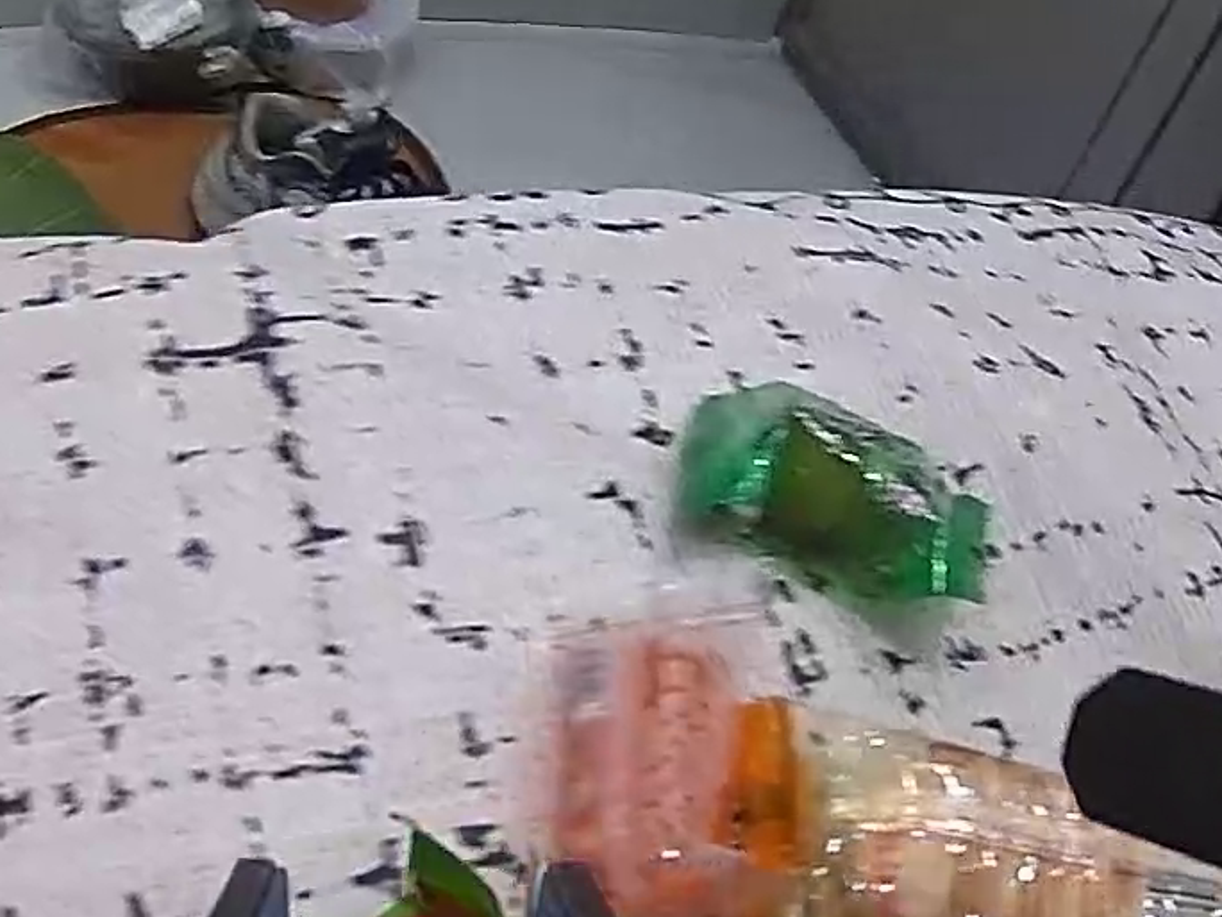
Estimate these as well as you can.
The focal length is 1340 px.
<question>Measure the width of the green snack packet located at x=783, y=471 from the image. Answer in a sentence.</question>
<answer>Edge to edge, the green snack packet located at x=783, y=471 spans 3.0 cm.</answer>
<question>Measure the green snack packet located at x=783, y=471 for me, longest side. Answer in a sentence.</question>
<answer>The span of the green snack packet located at x=783, y=471 along its longest direction is 6.4 cm.</answer>
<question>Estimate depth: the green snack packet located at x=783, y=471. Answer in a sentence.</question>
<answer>The depth at the green snack packet located at x=783, y=471 is 23.4 cm.</answer>
